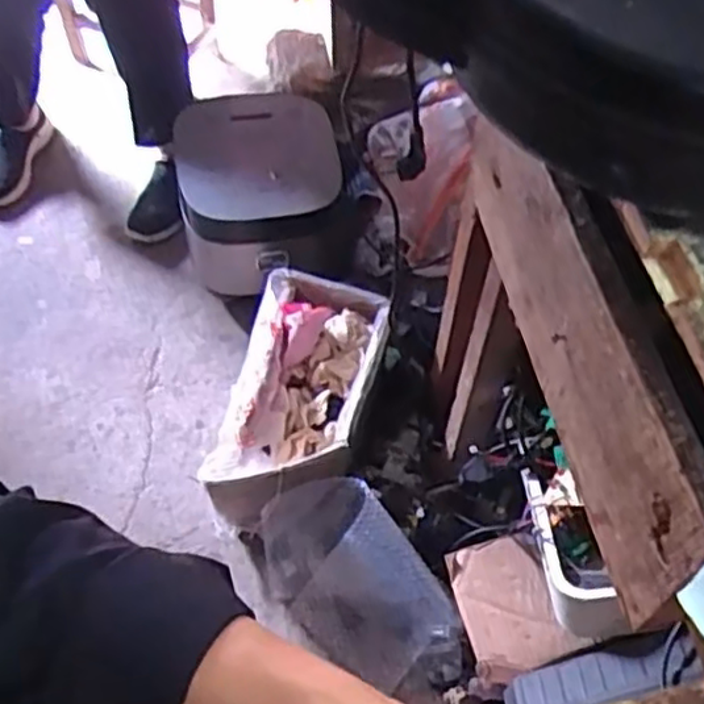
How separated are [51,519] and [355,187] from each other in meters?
1.09

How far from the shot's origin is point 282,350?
1.11 m

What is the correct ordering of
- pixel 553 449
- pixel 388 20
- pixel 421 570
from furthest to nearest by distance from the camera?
pixel 421 570 → pixel 553 449 → pixel 388 20

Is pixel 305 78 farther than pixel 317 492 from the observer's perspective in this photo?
Yes

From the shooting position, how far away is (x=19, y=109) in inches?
50.35

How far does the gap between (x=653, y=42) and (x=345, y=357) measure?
0.82 m

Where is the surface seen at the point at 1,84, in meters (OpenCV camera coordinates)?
(-0.530, -0.405, 1.251)

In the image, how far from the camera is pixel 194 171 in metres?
1.22

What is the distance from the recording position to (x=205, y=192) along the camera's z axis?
1199 mm

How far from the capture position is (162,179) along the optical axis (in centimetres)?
135.2

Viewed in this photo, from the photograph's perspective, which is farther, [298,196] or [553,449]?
[298,196]

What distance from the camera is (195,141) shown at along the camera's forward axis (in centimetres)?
129.9

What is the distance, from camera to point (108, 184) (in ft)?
4.79

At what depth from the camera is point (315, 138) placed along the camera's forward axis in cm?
121.5

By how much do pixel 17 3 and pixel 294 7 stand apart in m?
0.73

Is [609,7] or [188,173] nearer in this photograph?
[609,7]

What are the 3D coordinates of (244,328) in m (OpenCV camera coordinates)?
(-0.176, -0.038, 1.320)

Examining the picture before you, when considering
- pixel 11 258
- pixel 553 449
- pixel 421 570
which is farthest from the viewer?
pixel 11 258

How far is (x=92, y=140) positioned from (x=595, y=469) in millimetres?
1482

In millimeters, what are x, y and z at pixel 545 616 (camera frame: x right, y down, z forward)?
(221, 302, 900)

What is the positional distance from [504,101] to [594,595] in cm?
54.7

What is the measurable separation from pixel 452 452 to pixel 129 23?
81.2 cm

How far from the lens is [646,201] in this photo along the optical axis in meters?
0.38
